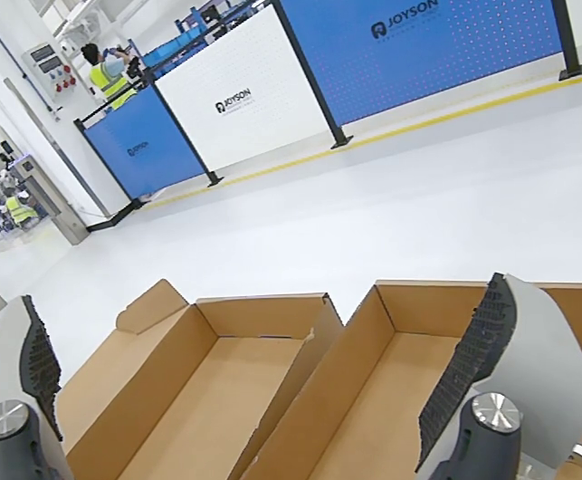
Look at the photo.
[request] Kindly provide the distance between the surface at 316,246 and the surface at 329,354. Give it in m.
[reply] 1.76 metres
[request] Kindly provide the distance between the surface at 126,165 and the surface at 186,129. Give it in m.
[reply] 0.91 metres
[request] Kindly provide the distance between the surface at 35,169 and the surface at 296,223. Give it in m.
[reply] 3.15 metres
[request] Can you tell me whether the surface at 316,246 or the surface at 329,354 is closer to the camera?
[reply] The surface at 329,354
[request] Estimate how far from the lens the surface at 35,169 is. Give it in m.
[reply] 4.19 metres
